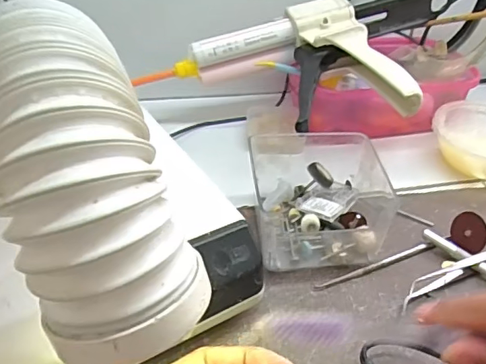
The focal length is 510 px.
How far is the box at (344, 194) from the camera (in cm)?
40.0
